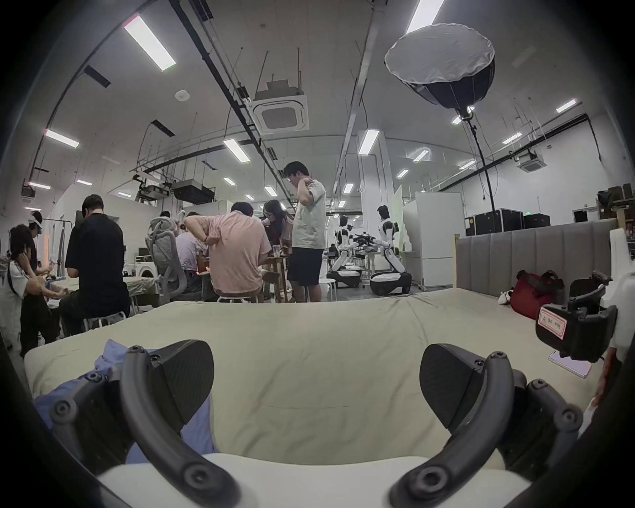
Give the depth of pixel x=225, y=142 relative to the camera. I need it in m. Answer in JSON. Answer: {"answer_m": 3.44}
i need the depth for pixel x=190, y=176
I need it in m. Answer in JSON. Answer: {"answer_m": 5.89}
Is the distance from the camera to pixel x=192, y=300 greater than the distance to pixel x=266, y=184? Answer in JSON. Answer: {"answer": false}
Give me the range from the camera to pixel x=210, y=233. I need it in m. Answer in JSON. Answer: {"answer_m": 1.31}
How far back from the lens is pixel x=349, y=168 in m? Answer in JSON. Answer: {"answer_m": 6.81}
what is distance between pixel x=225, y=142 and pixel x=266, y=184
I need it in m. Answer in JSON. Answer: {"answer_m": 4.11}
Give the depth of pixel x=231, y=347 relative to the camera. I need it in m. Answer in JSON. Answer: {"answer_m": 0.51}
